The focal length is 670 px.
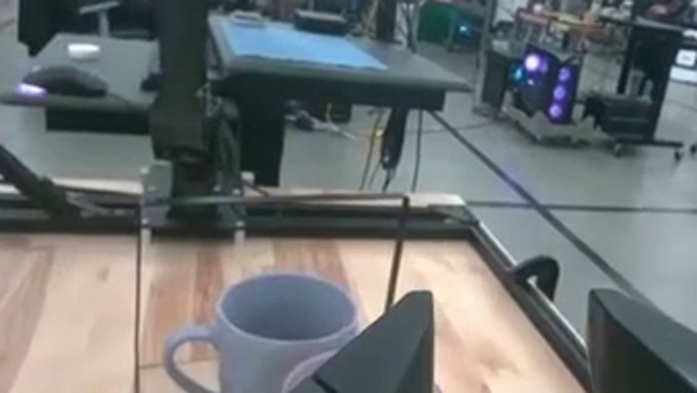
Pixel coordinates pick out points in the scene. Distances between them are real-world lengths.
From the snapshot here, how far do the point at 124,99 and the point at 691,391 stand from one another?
1091 millimetres

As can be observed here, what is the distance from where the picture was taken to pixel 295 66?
1.188 meters

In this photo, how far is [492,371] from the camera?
2.033 feet

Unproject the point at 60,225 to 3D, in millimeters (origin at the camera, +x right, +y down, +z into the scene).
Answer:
(-324, 33, 813)

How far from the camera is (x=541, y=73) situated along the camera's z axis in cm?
460.6

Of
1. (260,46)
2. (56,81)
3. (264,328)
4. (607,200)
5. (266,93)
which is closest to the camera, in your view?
(264,328)

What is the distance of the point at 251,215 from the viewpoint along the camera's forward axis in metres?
0.893

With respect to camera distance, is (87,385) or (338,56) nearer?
(87,385)

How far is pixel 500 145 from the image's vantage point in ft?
14.156

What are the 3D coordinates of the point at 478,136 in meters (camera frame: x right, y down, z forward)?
(0.885, -0.405, 4.458)

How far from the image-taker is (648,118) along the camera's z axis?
450.6 centimetres

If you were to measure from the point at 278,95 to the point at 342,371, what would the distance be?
3.699 ft

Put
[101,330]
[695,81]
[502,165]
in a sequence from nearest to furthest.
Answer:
[101,330] → [502,165] → [695,81]

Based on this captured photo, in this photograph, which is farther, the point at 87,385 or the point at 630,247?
the point at 630,247

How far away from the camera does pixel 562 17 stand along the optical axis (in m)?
4.674

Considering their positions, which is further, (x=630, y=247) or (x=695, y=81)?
(x=695, y=81)

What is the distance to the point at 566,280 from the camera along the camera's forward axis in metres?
2.636

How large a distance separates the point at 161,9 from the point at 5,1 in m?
5.301

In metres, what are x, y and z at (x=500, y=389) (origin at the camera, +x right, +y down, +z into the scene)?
(0.139, 0.176, 0.593)

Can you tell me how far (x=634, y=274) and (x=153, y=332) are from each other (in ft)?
8.394

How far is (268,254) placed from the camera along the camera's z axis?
2.661 ft

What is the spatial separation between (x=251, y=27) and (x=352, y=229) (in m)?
0.765

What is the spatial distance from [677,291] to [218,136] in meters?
2.428
